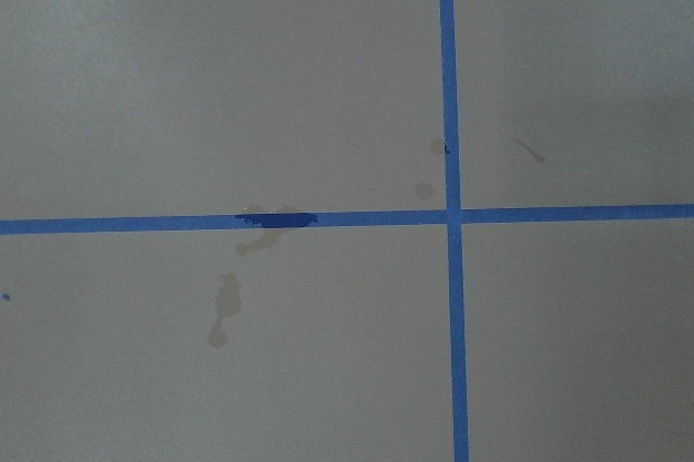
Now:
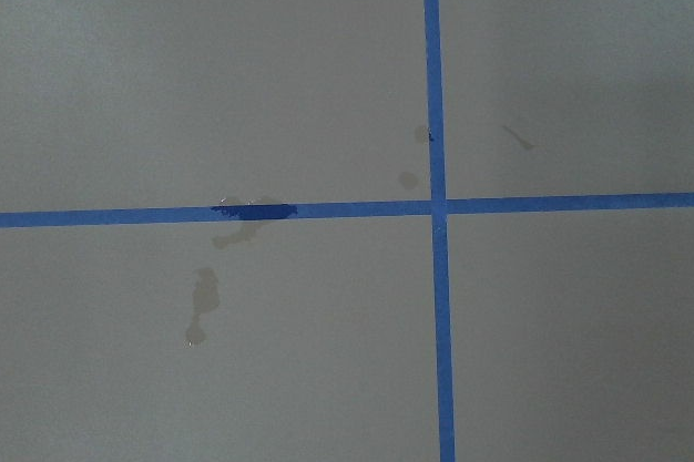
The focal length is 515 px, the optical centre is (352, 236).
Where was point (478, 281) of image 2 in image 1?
[491, 289]
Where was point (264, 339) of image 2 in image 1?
[284, 343]
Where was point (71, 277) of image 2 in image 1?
[98, 281]
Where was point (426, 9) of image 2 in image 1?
[442, 27]
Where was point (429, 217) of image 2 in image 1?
[444, 226]
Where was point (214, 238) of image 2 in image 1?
[237, 245]
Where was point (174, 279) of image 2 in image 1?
[198, 284]
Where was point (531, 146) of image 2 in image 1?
[543, 159]
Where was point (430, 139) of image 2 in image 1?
[446, 151]
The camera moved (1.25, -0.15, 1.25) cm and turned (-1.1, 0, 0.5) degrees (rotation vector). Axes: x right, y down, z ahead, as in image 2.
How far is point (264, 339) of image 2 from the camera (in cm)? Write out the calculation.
Match in image 1: (284, 343)
Lens distortion: small
With the camera's turn undone = (284, 343) rotated by (1.1, 0, -0.5) degrees = (285, 333)
Disparity in x = 285 - 264 = 21 px
Pixels from centre = 285 - 352 = -67 px
Depth = (focal length × move right - pixels from centre × move ahead) / disparity = (515 × 1.25 - (-67) × 1.25) / 21 = (643.75 - (-83.75)) / 21 = 727.5 / 21 = 34.6 cm
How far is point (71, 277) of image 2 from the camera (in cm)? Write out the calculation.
Match in image 1: (98, 281)
Lens distortion: small
With the camera's turn undone = (98, 281) rotated by (1.1, 0, -0.5) degrees = (99, 273)
Disparity in x = 99 - 71 = 28 px
Pixels from centre = 99 - 352 = -253 px
Depth = (focal length × move right - pixels from centre × move ahead) / disparity = (515 × 1.25 - (-253) × 1.25) / 28 = (643.75 - (-316.25)) / 28 = 960 / 28 = 34.3 cm
